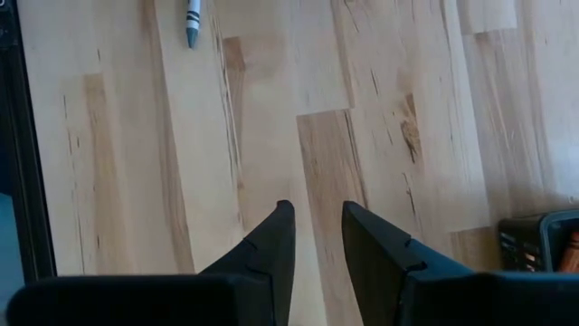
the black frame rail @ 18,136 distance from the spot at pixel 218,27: 16cm
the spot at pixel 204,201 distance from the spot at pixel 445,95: 19cm
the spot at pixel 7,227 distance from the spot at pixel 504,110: 37cm
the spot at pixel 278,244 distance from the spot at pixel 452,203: 19cm
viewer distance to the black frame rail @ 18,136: 20cm
